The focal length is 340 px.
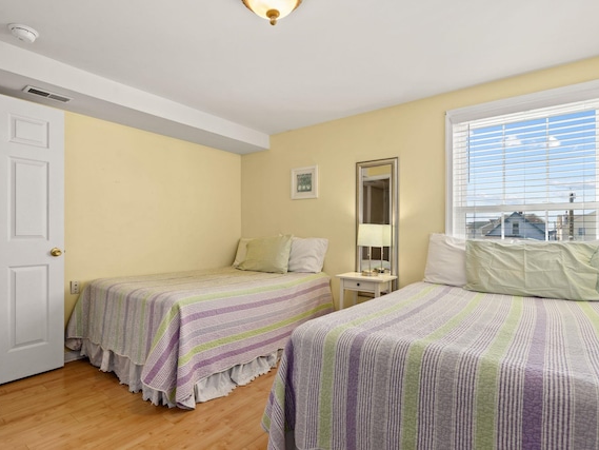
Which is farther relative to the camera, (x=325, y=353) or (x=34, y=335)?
(x=34, y=335)

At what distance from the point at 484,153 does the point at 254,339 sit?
2.41 m

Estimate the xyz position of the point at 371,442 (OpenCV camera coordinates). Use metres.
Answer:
(0.26, 0.78, 1.24)

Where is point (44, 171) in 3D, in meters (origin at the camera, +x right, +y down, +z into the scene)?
(-1.93, -0.41, 2.54)

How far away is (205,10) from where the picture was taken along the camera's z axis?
1.88 m

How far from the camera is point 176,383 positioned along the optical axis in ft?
6.81

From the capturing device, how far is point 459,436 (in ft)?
3.57

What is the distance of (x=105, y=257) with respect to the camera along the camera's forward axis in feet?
10.1

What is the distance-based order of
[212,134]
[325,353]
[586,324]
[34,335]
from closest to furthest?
[325,353] → [586,324] → [34,335] → [212,134]

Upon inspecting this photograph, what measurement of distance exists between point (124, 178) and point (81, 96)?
0.88 meters

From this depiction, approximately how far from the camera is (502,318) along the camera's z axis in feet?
5.66

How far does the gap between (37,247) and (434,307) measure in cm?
278

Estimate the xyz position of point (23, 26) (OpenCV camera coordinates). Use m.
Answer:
(-1.61, -1.15, 1.95)

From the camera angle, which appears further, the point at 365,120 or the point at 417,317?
the point at 365,120

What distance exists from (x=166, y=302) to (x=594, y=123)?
3.22 metres

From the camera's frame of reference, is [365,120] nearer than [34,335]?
No

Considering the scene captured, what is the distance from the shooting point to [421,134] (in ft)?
10.3

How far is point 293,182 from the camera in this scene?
4.00 m

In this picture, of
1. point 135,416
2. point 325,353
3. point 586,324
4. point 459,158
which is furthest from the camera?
point 459,158

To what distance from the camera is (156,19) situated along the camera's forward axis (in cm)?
194

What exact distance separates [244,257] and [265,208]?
71 centimetres

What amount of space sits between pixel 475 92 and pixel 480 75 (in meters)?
0.22

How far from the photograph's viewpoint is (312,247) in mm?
3658
